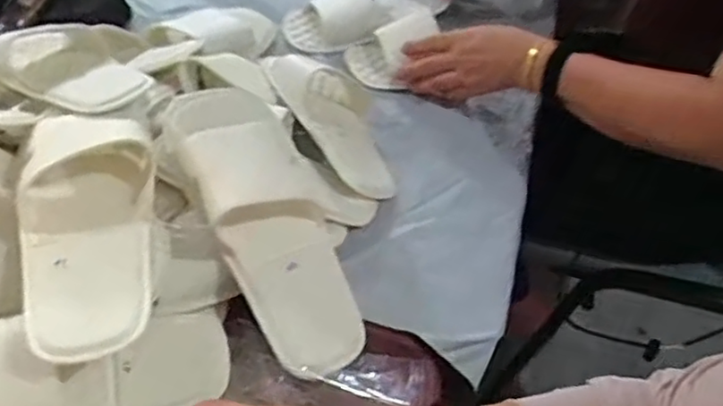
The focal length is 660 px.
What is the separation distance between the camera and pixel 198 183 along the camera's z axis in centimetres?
56.2

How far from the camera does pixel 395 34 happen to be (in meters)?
0.82

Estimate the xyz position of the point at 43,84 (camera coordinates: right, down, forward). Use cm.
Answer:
(-31.7, -11.8, 66.4)

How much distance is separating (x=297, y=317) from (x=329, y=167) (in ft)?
0.59

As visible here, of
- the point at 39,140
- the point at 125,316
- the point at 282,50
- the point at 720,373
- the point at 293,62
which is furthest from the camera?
the point at 282,50

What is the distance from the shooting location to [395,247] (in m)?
0.66

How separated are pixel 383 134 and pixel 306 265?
0.21m

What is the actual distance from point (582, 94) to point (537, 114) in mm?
69

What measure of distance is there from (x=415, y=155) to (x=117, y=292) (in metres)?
0.36

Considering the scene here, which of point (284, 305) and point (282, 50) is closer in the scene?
point (284, 305)

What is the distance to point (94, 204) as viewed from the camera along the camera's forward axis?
57.1cm

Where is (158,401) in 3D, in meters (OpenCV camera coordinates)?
(-0.184, 0.180, 0.605)

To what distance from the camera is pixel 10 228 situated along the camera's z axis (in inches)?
21.60

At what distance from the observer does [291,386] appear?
1.824 feet

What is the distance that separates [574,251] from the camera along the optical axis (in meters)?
0.87

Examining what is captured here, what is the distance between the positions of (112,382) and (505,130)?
1.603 ft

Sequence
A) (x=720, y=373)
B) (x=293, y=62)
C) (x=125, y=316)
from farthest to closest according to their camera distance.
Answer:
(x=293, y=62), (x=125, y=316), (x=720, y=373)

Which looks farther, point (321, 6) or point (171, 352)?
point (321, 6)

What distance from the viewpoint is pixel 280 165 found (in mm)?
612

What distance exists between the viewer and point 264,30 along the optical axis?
32.99 inches

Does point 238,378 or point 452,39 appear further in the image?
point 452,39

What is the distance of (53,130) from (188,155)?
115mm

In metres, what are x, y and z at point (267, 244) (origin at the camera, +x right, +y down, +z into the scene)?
(-0.083, 0.037, 0.586)
